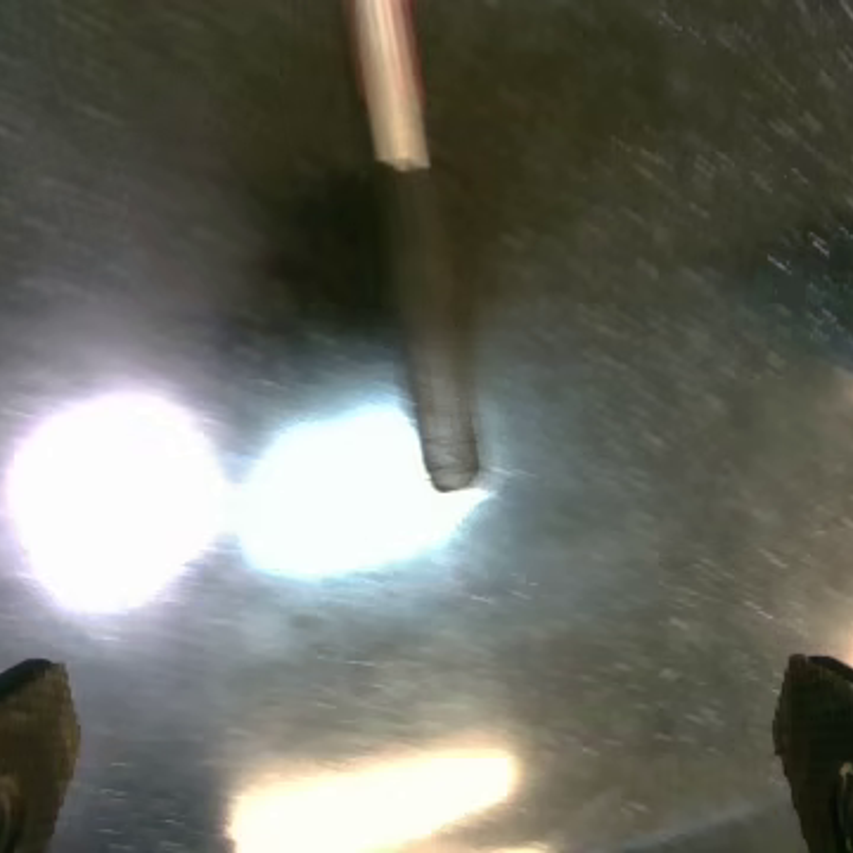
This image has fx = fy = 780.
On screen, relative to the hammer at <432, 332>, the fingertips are lower.
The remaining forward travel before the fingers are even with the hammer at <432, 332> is 110 mm.
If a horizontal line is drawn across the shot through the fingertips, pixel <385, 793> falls below it.
